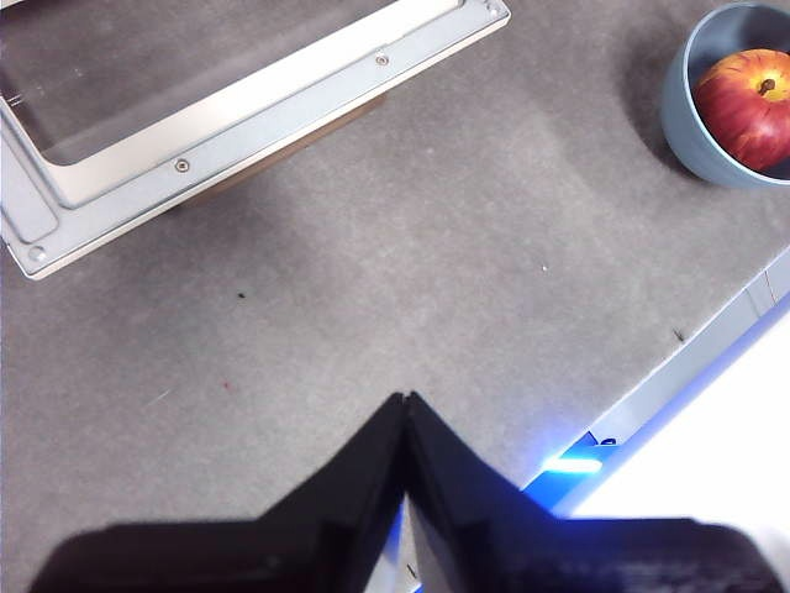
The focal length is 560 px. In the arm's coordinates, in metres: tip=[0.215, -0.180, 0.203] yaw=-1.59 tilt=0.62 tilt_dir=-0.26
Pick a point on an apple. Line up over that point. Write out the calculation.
Apple: at (748, 104)
Where the gripper would land: (345, 434)
Error right in the picture ≈ 0.240 m
Error up in the picture ≈ 0.199 m
Picture right, in the arm's axes = (cos(yaw), sin(yaw)) = (cos(-1.59), sin(-1.59)) = (-0.019, -1.000)
Picture up, in the arm's axes = (-sin(yaw), cos(yaw)) = (1.000, -0.019)
Move = error right × picture right + error up × picture up = 0.240 × (-0.019, -1.000) + 0.199 × (1.000, -0.019) = (0.194, -0.244) m
Target = tip + move = (0.215, -0.180) + (0.194, -0.244) = (0.409, -0.424) m
Length of the move = √(0.194² + (-0.244)²) = 0.312 m
Lined up before moving (within 0.02 m)? 0.312 ≥ 0.02, so no
